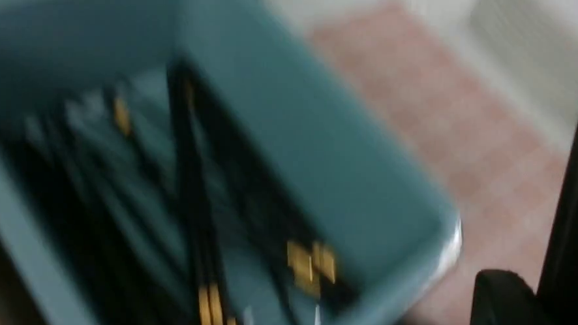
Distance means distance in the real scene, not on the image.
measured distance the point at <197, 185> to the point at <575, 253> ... 37.0 cm
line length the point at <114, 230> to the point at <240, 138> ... 12.4 cm
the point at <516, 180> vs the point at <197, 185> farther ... the point at <516, 180>
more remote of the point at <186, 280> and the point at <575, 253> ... the point at <186, 280>
